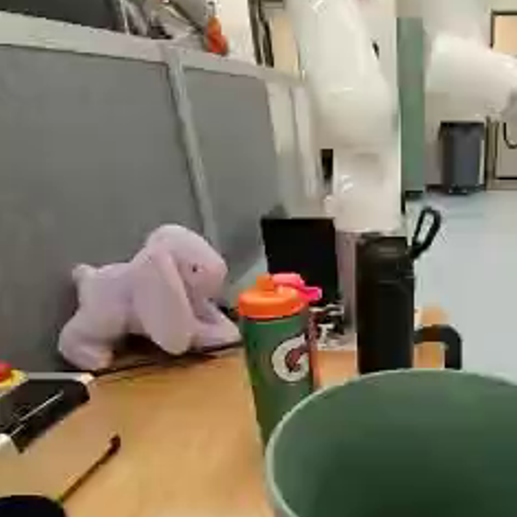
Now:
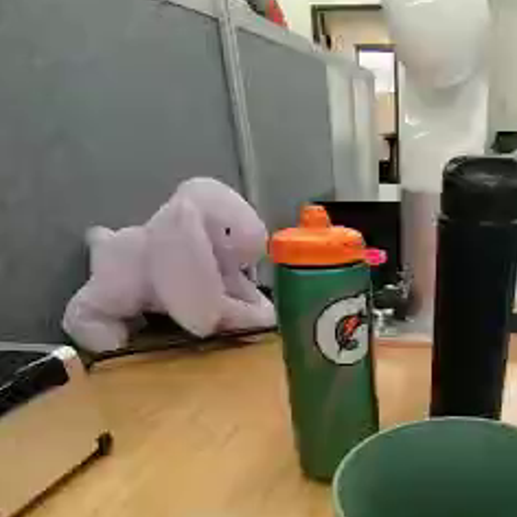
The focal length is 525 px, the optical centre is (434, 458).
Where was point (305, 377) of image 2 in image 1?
[265, 392]
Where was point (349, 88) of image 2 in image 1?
[289, 100]
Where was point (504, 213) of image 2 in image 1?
[399, 274]
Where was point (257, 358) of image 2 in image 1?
[222, 369]
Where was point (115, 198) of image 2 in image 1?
[91, 236]
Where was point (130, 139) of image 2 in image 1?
[100, 183]
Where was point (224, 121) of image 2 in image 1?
[177, 153]
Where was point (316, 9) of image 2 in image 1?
out of view
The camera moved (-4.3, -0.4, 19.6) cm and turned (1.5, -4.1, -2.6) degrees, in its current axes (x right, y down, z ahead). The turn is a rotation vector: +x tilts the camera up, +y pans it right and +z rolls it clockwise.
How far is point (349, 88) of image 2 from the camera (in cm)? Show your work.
In image 1: (289, 100)
Lens distortion: small
Corrected for the turn = (289, 100) rotated by (-1.5, 4.1, 2.6) degrees = (346, 120)
Parallax in y = 120 - 88 = 32 px
Pixels from centre = 120 - 458 = -338 px
Depth = (focal length · move down - pixels from centre · move ahead) / parallax = (525 · (-0.4) - (-338) · 19.6) / 32 = (-210 - (-6624.8)) / 32 = 6414.8 / 32 = 200.5 cm
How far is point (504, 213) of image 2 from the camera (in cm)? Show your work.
In image 1: (399, 274)
Lens distortion: small
Corrected for the turn = (399, 274) rotated by (-1.5, 4.1, 2.6) degrees = (445, 289)
Parallax in y = 289 - 213 = 76 px
Pixels from centre = 289 - 458 = -169 px
Depth = (focal length · move down - pixels from centre · move ahead) / parallax = (525 · (-0.4) - (-169) · 19.6) / 76 = (-210 - (-3312.4)) / 76 = 3102.4 / 76 = 40.8 cm
